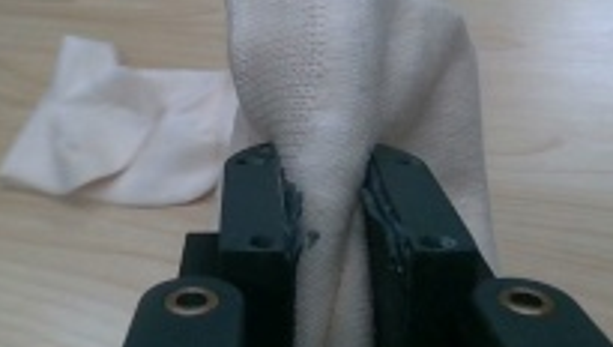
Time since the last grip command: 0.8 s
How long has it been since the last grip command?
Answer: It has been 0.8 s since the last grip command.
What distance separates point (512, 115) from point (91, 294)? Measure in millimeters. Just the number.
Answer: 193
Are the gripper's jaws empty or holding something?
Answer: Holding something
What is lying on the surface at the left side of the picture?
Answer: It is a piece of pale, off-white fabric.
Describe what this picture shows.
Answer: A dark gripper pinches a pale knitted fabric item above a light wood-grain surface, with another pale piece of fabric lying to the left.
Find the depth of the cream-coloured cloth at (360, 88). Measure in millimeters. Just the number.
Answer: 99
